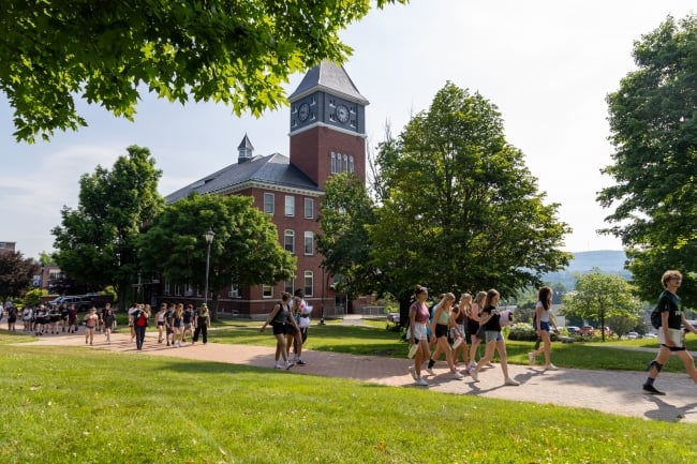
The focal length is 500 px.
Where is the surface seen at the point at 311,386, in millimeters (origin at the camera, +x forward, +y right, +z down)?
(8375, -623, 2601)

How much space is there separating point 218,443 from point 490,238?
53.3 ft

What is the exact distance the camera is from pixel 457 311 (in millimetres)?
12625

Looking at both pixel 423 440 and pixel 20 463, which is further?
pixel 423 440

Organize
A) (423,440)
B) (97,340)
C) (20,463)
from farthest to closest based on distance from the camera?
(97,340), (423,440), (20,463)

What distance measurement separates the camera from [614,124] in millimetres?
22141

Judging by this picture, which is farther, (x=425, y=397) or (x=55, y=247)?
(x=55, y=247)

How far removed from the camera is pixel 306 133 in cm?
5425

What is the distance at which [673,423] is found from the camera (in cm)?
617

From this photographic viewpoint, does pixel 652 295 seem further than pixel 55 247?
No

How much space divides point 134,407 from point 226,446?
2.07 meters

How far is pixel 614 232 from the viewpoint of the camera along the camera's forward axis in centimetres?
2303

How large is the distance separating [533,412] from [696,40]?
20.5m

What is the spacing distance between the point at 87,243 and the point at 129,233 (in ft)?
11.0

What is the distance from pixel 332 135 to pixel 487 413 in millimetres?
49248

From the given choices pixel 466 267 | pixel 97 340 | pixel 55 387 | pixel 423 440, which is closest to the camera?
pixel 423 440

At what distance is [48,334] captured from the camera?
25.0 meters

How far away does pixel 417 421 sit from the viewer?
577 centimetres

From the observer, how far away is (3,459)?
14.0 ft

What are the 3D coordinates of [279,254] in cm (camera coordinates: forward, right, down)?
(3738, -520, 169)

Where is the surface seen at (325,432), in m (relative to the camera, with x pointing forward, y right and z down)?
(5.26, -0.24, 2.12)

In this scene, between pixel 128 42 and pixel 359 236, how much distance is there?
29433 mm

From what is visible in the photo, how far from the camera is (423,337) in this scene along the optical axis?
9719 millimetres
